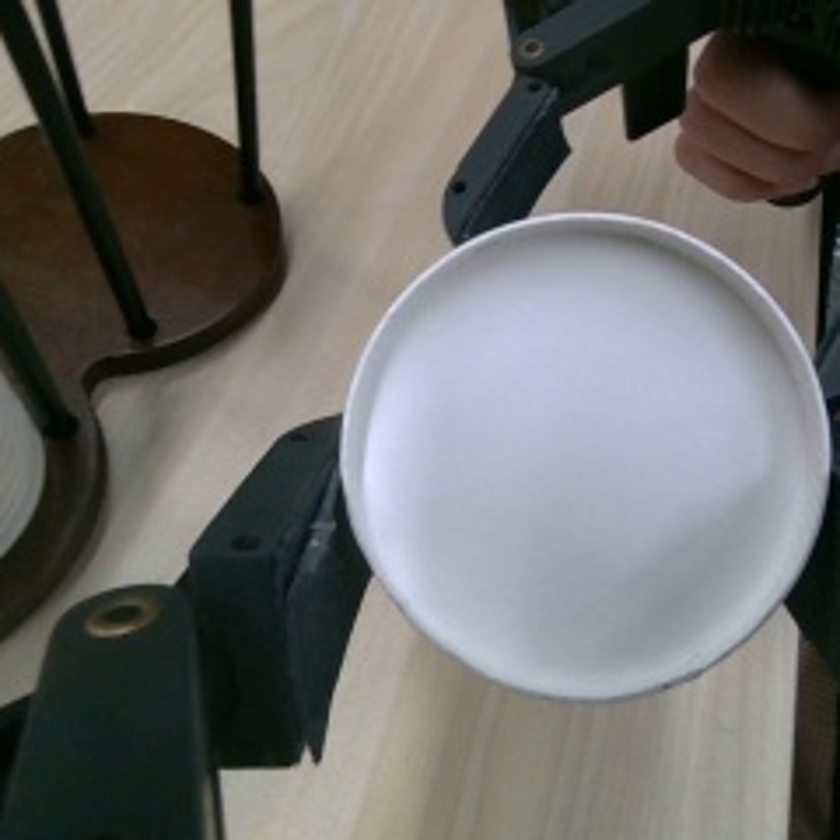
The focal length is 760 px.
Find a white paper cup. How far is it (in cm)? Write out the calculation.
Location: (586, 456)
Endpoints: (416, 283), (758, 625)
Apparent size = sqrt((758 - 416)^2 + (625 - 283)^2) = 484 px
Actual size: about 5.1 cm
Distance from the camera = focal length * actual size / apparent size = 760 * 5.1 / 484 = 8.0 cm
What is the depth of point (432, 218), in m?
0.286
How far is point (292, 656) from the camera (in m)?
0.072
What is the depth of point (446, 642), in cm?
8.2
